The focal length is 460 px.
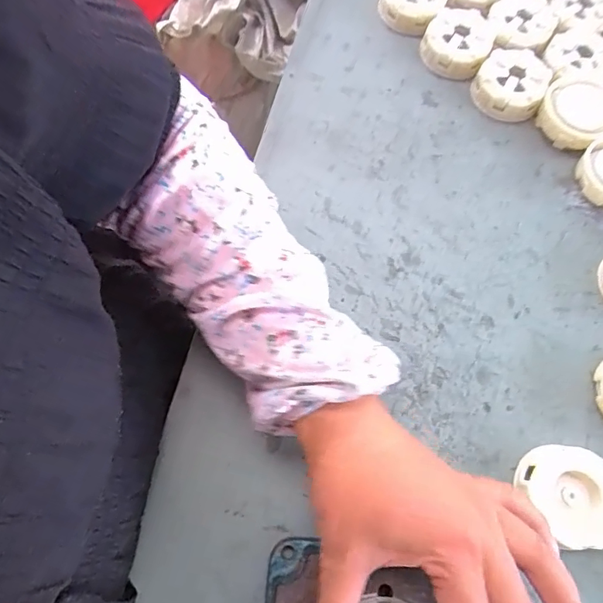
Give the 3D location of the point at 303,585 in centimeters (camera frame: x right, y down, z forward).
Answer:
(0.1, 16.0, 26.0)

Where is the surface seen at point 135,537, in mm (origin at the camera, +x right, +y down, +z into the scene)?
(-97, 138, 271)

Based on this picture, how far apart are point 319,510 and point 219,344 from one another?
10.6 centimetres

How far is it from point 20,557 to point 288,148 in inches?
12.93

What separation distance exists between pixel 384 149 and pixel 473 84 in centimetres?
11.0

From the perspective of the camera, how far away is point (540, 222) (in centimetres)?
38.8

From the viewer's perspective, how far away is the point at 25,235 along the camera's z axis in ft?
0.567

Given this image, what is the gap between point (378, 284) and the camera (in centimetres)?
35.7

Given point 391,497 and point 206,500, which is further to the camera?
point 206,500

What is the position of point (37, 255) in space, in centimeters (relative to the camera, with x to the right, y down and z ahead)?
(-10.3, -1.8, 18.0)

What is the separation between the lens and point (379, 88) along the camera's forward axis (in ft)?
1.371

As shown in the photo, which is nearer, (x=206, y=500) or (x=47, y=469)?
(x=47, y=469)

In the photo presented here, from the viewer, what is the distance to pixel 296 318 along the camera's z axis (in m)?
0.253

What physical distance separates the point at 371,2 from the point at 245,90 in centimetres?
24.5

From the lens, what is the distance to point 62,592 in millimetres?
191

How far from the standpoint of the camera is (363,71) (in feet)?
1.383

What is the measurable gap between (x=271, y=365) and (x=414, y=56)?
34.5 cm

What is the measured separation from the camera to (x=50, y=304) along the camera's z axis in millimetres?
191

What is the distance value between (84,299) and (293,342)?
0.104m

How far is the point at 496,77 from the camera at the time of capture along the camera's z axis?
1.350 feet

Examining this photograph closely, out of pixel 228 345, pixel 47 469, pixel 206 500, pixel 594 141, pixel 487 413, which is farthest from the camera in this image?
pixel 594 141

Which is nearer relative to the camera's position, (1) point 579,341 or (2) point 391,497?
(2) point 391,497

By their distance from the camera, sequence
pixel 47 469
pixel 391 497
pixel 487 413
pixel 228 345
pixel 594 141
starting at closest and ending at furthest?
pixel 47 469
pixel 391 497
pixel 228 345
pixel 487 413
pixel 594 141
